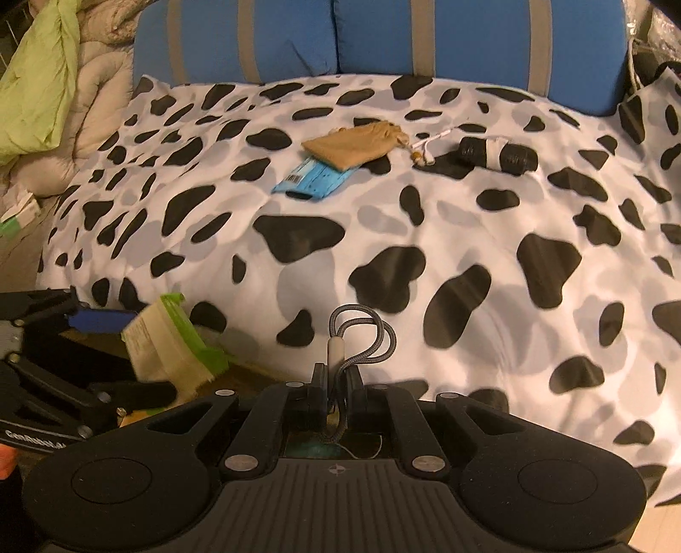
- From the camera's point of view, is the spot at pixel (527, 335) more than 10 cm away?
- yes
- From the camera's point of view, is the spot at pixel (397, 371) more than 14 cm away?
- yes
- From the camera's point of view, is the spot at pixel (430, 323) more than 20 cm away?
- yes
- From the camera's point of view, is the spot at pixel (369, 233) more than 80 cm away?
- no
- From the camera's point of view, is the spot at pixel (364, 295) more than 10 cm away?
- yes
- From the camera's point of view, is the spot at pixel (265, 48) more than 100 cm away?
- no
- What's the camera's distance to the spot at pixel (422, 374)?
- 25 cm
